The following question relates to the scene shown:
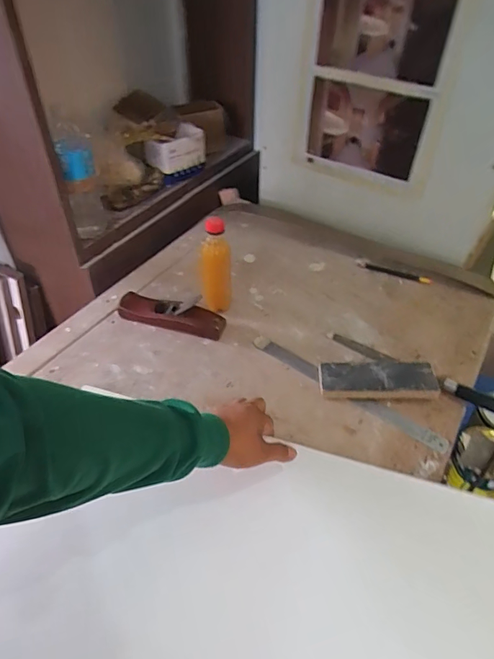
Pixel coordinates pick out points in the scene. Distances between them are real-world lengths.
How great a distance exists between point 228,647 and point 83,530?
0.676 ft

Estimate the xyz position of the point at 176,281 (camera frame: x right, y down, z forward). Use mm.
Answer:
(-141, -96, 901)

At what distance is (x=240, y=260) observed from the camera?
94.3cm

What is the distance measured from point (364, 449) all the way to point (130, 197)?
0.76 metres

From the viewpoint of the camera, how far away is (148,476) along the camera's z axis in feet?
1.43

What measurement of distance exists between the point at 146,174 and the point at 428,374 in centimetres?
77.7

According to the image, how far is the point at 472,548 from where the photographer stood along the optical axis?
501 mm

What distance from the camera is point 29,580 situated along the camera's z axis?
49.7cm

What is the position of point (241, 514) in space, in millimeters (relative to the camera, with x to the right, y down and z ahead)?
(-7, 225, 547)

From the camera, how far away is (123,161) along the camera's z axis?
3.389ft

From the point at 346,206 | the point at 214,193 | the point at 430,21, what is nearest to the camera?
the point at 430,21

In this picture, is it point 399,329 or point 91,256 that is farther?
point 91,256

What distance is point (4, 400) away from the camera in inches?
12.40

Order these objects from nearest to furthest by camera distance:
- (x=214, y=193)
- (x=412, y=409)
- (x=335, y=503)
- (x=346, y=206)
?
(x=335, y=503) < (x=412, y=409) < (x=346, y=206) < (x=214, y=193)

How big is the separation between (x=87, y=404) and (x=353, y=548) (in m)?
0.34

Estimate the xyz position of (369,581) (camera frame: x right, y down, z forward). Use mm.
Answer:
(132, 273, 486)

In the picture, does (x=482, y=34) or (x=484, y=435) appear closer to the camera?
(x=482, y=34)

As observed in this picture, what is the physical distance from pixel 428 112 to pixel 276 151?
0.36m

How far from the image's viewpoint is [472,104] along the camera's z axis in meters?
0.80

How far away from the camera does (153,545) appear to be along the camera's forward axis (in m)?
0.52

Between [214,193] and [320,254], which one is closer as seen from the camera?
[320,254]

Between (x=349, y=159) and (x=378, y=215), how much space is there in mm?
137

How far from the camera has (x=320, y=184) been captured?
104.3 cm
